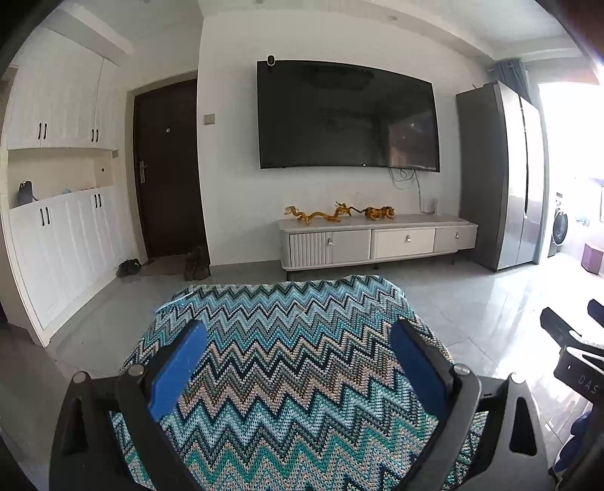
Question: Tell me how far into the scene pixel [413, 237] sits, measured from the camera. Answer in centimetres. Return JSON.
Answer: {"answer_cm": 164.2}

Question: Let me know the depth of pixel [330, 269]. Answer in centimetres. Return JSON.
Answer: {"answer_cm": 173.9}

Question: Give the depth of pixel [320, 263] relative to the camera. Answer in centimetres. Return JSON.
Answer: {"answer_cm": 161.1}

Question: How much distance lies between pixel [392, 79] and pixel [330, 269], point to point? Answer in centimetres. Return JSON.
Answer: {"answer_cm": 171.7}

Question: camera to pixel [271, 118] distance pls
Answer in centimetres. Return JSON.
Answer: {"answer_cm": 145.5}

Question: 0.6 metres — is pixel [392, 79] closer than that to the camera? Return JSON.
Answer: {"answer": false}

